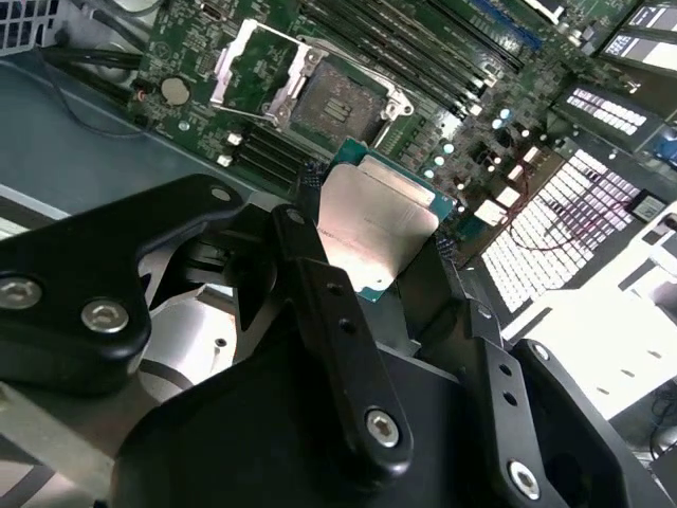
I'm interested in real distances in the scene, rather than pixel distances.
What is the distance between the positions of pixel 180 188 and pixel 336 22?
0.811 feet

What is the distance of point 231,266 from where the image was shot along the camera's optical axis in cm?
10.5

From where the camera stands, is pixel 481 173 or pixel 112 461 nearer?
pixel 112 461

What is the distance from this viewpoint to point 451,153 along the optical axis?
0.348m

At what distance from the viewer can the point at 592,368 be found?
521mm

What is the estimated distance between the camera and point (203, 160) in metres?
0.347

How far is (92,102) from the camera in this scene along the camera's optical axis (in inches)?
12.66

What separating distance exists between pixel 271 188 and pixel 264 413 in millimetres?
312

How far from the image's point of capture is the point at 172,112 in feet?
1.079

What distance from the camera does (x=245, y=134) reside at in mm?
334

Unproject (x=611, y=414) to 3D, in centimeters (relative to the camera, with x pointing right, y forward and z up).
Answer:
(37.8, 57.0, -22.3)

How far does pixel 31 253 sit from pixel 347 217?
0.094 m

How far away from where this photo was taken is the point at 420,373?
0.087 m

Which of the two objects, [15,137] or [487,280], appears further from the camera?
[487,280]

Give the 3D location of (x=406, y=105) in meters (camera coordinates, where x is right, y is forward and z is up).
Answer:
(0.055, 0.326, 0.114)

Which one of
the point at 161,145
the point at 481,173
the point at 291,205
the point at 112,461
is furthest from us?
the point at 481,173

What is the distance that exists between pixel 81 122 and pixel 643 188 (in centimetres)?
36.7
